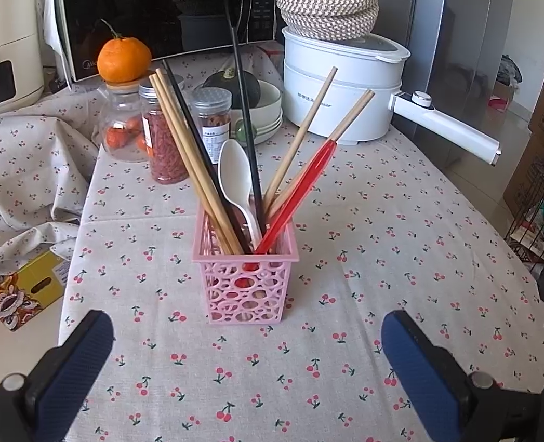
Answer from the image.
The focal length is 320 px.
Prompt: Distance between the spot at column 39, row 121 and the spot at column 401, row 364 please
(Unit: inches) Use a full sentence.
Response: The 3D distance between the spot at column 39, row 121 and the spot at column 401, row 364 comes to 23.8 inches.

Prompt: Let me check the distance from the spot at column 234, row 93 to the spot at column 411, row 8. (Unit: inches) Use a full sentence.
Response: The actual distance between the spot at column 234, row 93 and the spot at column 411, row 8 is close to 17.5 inches.

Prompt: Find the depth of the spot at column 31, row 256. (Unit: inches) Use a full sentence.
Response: The depth of the spot at column 31, row 256 is 20.5 inches.

